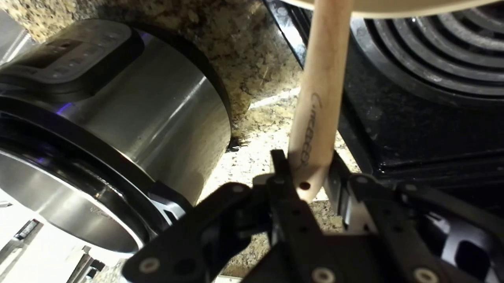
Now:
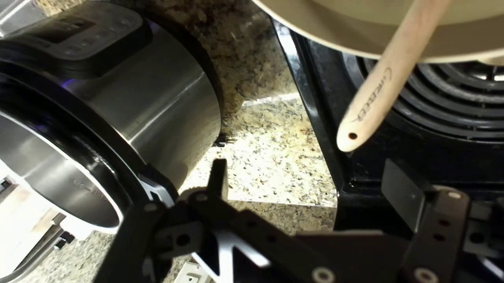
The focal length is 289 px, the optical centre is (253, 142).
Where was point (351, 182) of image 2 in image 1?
[380, 168]
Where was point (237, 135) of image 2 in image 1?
[250, 136]
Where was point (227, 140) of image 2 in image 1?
[241, 143]
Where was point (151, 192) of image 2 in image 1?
[165, 211]
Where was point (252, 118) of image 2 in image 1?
[262, 117]
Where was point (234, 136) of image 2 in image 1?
[246, 138]
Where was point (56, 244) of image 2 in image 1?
[87, 274]
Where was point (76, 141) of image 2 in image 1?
[78, 169]
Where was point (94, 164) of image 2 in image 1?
[101, 191]
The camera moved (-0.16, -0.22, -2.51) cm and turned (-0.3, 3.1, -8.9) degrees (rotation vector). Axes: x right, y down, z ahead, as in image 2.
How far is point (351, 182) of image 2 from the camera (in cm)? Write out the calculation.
In image 1: (380, 168)
Lens distortion: small
Corrected for the turn = (380, 168) rotated by (0.3, -3.1, 8.9) degrees = (356, 184)
Parallax in x = 356 - 351 = 5 px, too small to triangulate
Depth ~ 35.2 cm
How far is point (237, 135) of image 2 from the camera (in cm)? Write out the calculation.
In image 1: (250, 136)
Lens distortion: small
Corrected for the turn = (250, 136) rotated by (0.3, -3.1, 8.9) degrees = (235, 133)
Parallax in x = 235 - 237 = -2 px, too small to triangulate
Depth ~ 47.0 cm
